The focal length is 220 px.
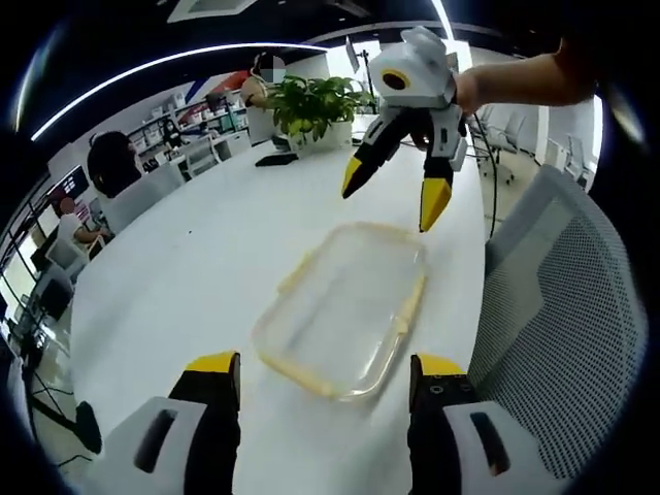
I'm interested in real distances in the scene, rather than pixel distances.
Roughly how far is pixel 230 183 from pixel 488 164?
3.728 meters

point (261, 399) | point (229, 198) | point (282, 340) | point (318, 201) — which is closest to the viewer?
point (261, 399)

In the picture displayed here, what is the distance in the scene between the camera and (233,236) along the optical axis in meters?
0.401

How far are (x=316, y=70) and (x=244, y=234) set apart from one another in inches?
258.74

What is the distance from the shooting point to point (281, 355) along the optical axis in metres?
0.211

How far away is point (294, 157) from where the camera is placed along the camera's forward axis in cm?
73.8

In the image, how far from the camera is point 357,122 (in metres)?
1.280

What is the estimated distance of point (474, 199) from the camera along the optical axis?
389 mm

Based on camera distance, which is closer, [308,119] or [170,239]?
[170,239]

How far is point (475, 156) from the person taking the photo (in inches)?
23.96

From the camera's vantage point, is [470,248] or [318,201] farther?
[318,201]

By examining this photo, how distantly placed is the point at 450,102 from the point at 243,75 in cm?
644.2

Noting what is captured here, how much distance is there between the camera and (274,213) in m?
0.442

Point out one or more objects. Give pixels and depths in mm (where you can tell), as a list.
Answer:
- clear plastic food container (344, 307)
- grey mesh office chair (562, 308)
- white table (207, 258): 362 mm
- potted plant (315, 104): 613 mm

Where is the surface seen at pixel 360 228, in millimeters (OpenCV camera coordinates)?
(54, -44, 359)

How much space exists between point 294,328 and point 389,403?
132 millimetres

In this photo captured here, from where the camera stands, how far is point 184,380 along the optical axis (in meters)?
0.065

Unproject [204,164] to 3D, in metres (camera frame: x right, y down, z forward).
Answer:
(-1.767, -1.298, 2.584)
